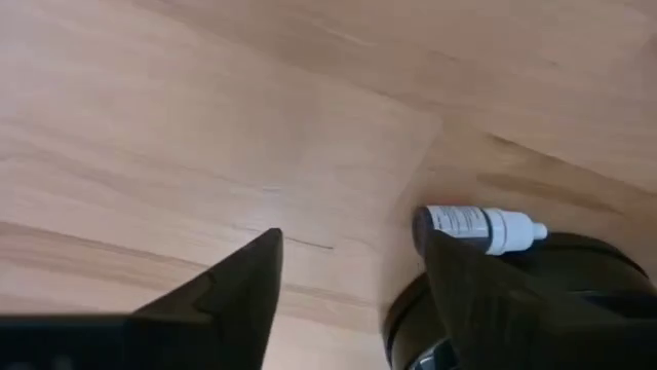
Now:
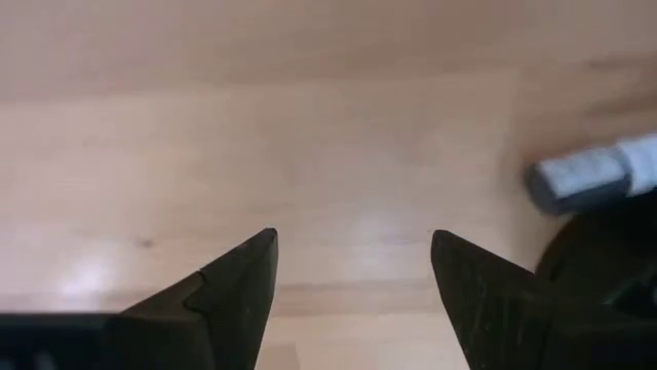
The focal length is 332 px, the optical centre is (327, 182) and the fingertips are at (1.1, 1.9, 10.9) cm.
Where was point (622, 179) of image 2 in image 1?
[486, 237]
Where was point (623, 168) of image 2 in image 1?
[488, 227]
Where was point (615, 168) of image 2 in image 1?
[482, 227]
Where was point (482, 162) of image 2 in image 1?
[386, 191]
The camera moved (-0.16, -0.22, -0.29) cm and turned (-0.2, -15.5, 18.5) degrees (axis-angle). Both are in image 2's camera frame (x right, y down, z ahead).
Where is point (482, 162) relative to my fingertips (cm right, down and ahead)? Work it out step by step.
In image 1: (386, 191)
Lens distortion: small
Without the rotation = (386, 191) rotated by (0.2, 15.5, -18.5) degrees = (484, 154)
Disparity in y = 154 − 162 = -8 px, too small to triangulate
Estimated depth ≈ 11.3 cm
Right of the camera = (x − centre x) × depth ÷ focal length = (482 − 327) × 11.3 ÷ 332 = 5.3 cm
Down from the camera = (y − centre y) × depth ÷ focal length = (162 − 182) × 11.3 ÷ 332 = -0.7 cm
Offset = (right, down, depth) − fingertips = (5.3, -0.7, 11.3) − (1.1, 1.9, 10.9) = (4.2, -2.6, 0.4) cm
Between the fingers? no
